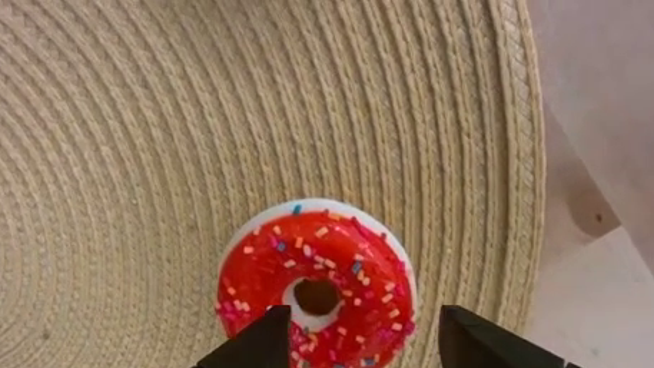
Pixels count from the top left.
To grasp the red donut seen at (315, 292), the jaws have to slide left.
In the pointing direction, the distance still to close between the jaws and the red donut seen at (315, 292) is 0.007 m.
